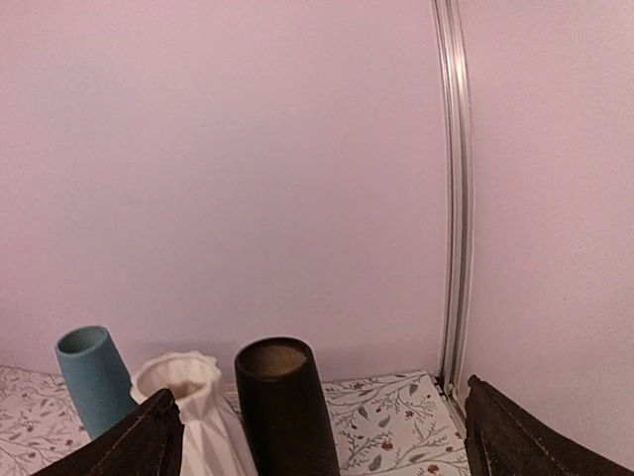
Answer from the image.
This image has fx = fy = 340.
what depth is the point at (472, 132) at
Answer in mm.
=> 442
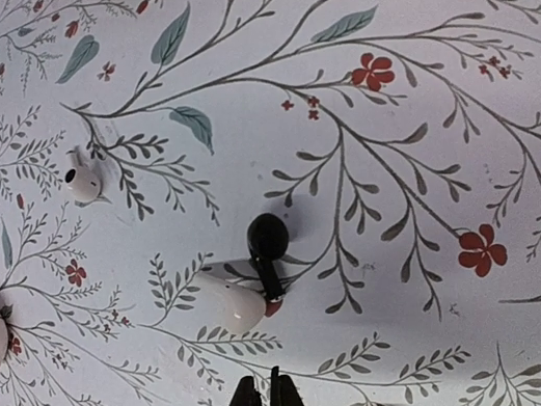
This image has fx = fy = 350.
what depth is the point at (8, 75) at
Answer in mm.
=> 183
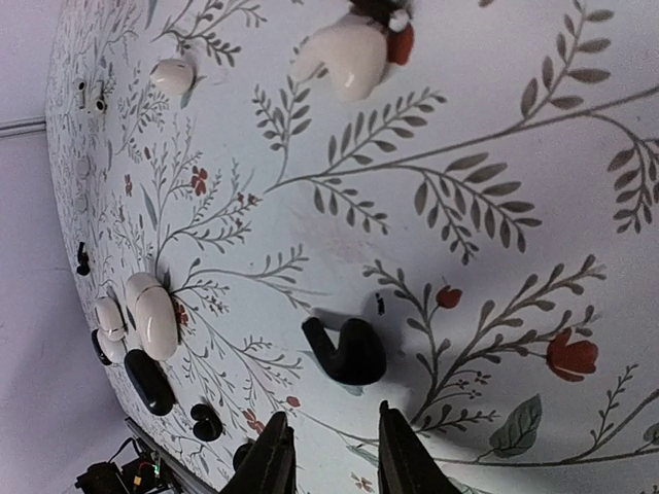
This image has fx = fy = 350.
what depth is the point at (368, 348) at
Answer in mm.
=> 91
